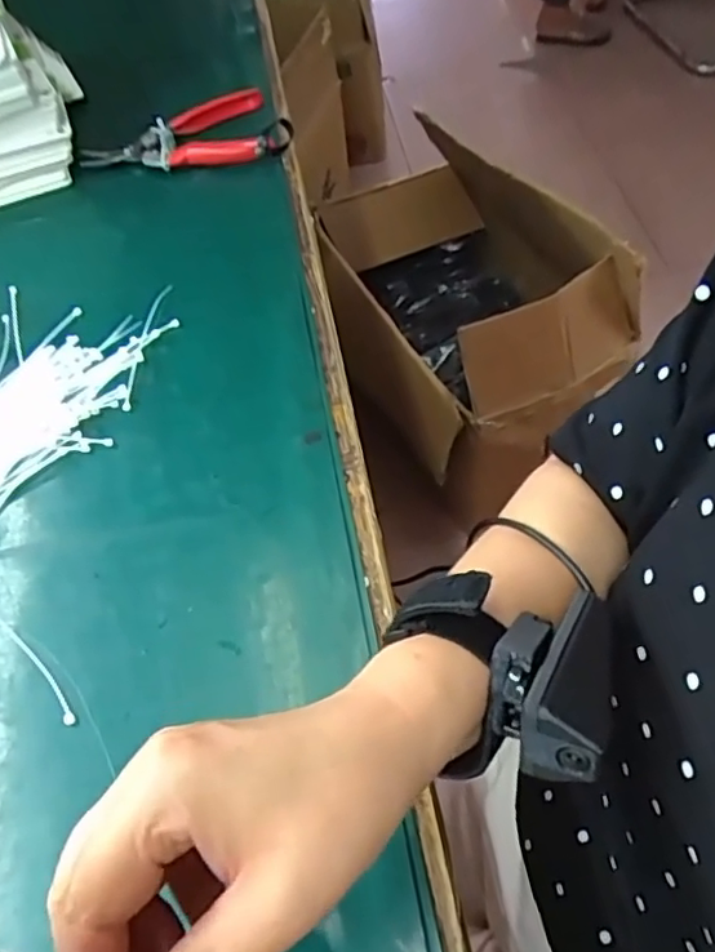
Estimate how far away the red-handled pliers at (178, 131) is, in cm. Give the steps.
Opposite edges: (78, 162), (262, 107)
Actual size parallel to the image plane ≈ 16.2 cm
Size in the image = sqrt((262 - 78)^2 + (162 - 107)^2) = 192 px
Focal length ≈ 730 px
Distance = focal length * actual size / size in the image = 730 * 16.2 / 192 = 61.6 cm
